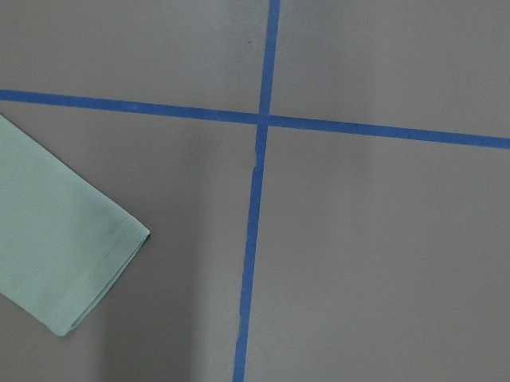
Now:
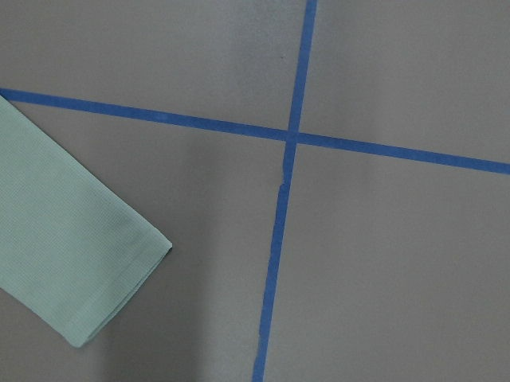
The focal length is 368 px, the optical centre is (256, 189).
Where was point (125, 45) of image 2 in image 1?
[94, 37]
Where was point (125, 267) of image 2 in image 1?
[105, 256]
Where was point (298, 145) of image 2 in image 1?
[269, 127]
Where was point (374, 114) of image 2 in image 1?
[343, 94]
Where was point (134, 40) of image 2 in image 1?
[102, 31]
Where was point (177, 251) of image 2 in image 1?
[155, 238]
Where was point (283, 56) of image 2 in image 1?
[250, 41]
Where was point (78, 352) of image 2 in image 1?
[64, 341]
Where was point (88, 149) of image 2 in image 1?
[62, 141]
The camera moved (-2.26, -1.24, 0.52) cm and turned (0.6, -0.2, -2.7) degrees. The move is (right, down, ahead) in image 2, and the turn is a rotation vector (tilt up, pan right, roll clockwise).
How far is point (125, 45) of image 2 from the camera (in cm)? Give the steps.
In image 1: (94, 37)
Lens distortion: small
With the camera's turn undone = (94, 37) rotated by (-0.6, 0.2, 2.7) degrees = (103, 34)
Disparity in x = 103 − 125 = -22 px
Pixels from centre = 103 − 256 = -153 px
Depth = (focal length × move right − pixels from centre × move ahead) ÷ disparity = (368 × (-2.26) − (-153) × 0.52) ÷ (-22) = (-831.68 − (-79.56)) ÷ (-22) = -752.12 ÷ (-22) = 34.2 cm
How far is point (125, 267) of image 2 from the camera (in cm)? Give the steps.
In image 1: (105, 256)
Lens distortion: small
With the camera's turn undone = (105, 256) rotated by (-0.6, 0.2, 2.7) degrees = (103, 253)
Disparity in x = 103 − 125 = -22 px
Pixels from centre = 103 − 256 = -153 px
Depth = (focal length × move right − pixels from centre × move ahead) ÷ disparity = (368 × (-2.26) − (-153) × 0.52) ÷ (-22) = (-831.68 − (-79.56)) ÷ (-22) = -752.12 ÷ (-22) = 34.2 cm
